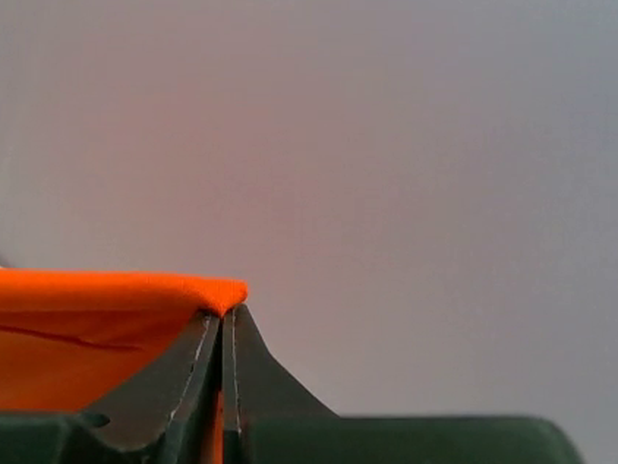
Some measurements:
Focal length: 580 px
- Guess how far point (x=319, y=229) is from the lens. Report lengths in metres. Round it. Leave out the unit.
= 0.65
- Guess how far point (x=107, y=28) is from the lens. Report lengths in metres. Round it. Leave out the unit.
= 0.67
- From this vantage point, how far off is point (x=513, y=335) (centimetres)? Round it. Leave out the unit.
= 62
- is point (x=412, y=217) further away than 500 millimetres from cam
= yes
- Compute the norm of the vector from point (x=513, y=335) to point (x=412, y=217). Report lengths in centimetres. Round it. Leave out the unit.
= 16
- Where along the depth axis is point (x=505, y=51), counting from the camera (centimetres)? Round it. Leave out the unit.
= 55
